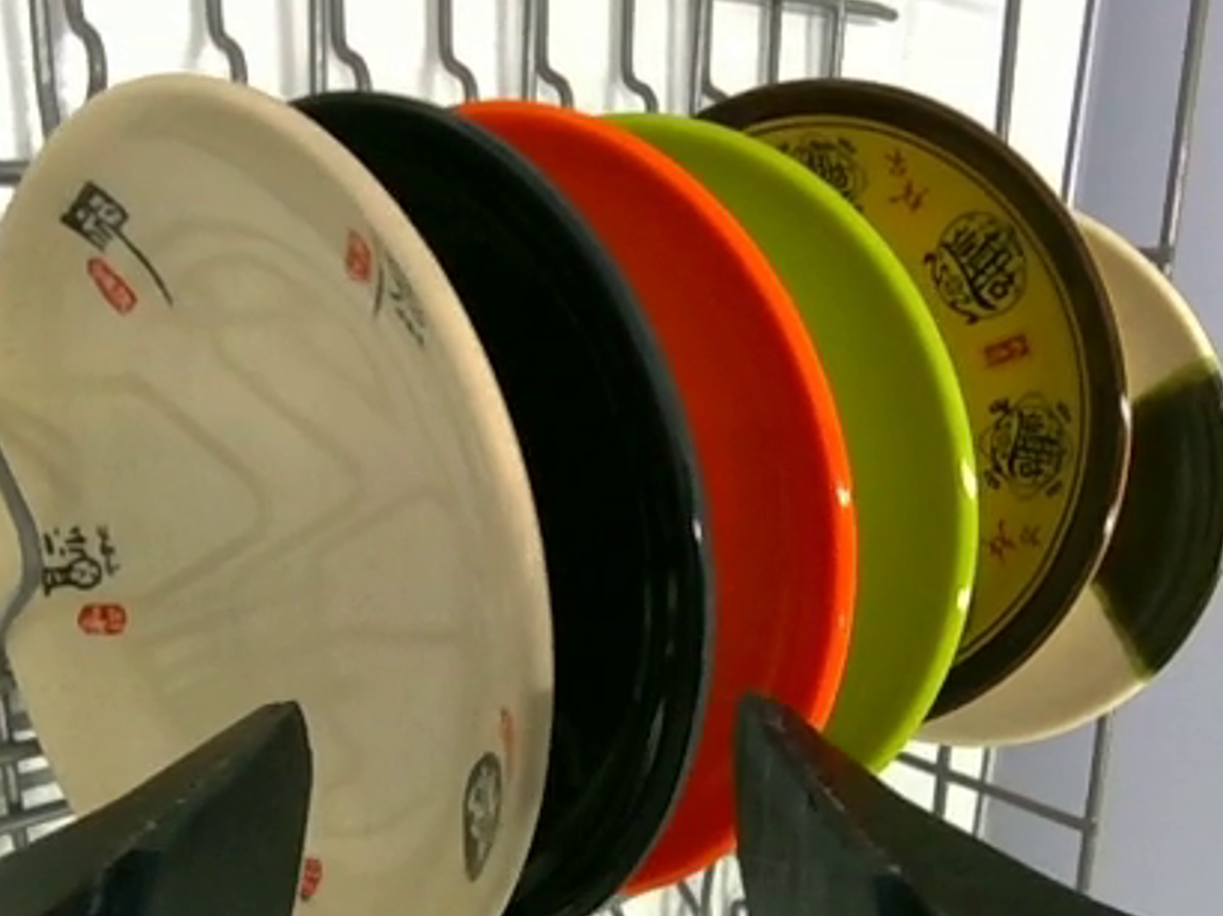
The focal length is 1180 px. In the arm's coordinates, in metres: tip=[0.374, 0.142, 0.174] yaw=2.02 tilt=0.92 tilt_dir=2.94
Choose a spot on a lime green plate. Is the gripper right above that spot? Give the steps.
Lime green plate: at (863, 308)
Where the gripper would land: (469, 701)
Gap right in the image ≈ 0.083 m
Gap up in the image ≈ 0.052 m
Image right, in the arm's axes = (cos(yaw), sin(yaw)) = (cos(2.02), sin(2.02)) = (-0.434, 0.901)
Image up, in the arm's axes = (-sin(yaw), cos(yaw)) = (-0.901, -0.434)
Move = gap right × image right + gap up × image up = 0.083 × (-0.434, 0.901) + 0.052 × (-0.901, -0.434) = (-0.083, 0.052) m
New position = tip + move = (0.374, 0.142) + (-0.083, 0.052) = (0.291, 0.194) m
Length of the move = √((-0.083)² + 0.052²) = 0.098 m
Lined up (within 0.02 m)? 0.098 ≥ 0.02, so no
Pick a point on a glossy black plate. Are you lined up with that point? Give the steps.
Glossy black plate: at (577, 365)
Where the gripper would land: (469, 701)
Gap right in the image ≈ 0.023 m
Gap up in the image ≈ 0.043 m
Image right, in the arm's axes = (cos(yaw), sin(yaw)) = (cos(2.02), sin(2.02)) = (-0.434, 0.901)
Image up, in the arm's axes = (-sin(yaw), cos(yaw)) = (-0.901, -0.434)
Move = gap right × image right + gap up × image up = 0.023 × (-0.434, 0.901) + 0.043 × (-0.901, -0.434) = (-0.049, 0.002) m
New position = tip + move = (0.374, 0.142) + (-0.049, 0.002) = (0.325, 0.144) m
Length of the move = √((-0.049)² + 0.002²) = 0.049 m
Lined up (within 0.02 m)? 0.049 ≥ 0.02, so no
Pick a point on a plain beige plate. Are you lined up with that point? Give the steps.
Plain beige plate: at (234, 374)
Where the gripper would land: (469, 701)
Gap right in the image ≈ -0.007 m
Gap up in the image ≈ 0.042 m
Image right, in the arm's axes = (cos(yaw), sin(yaw)) = (cos(2.02), sin(2.02)) = (-0.434, 0.901)
Image up, in the arm's axes = (-sin(yaw), cos(yaw)) = (-0.901, -0.434)
Move = gap right × image right + gap up × image up = -0.007 × (-0.434, 0.901) + 0.042 × (-0.901, -0.434) = (-0.035, -0.025) m
New position = tip + move = (0.374, 0.142) + (-0.035, -0.025) = (0.339, 0.117) m
Length of the move = √((-0.035)² + (-0.025)²) = 0.043 m
Lined up (within 0.02 m)? 0.043 ≥ 0.02, so no
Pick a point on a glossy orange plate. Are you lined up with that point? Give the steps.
Glossy orange plate: at (750, 380)
Where the gripper would land: (469, 701)
Gap right in the image ≈ 0.053 m
Gap up in the image ≈ 0.041 m
Image right, in the arm's axes = (cos(yaw), sin(yaw)) = (cos(2.02), sin(2.02)) = (-0.434, 0.901)
Image up, in the arm's axes = (-sin(yaw), cos(yaw)) = (-0.901, -0.434)
Move = gap right × image right + gap up × image up = 0.053 × (-0.434, 0.901) + 0.041 × (-0.901, -0.434) = (-0.060, 0.030) m
New position = tip + move = (0.374, 0.142) + (-0.060, 0.030) = (0.314, 0.172) m
Length of the move = √((-0.060)² + 0.030²) = 0.067 m
Lined up (within 0.02 m)? 0.067 ≥ 0.02, so no
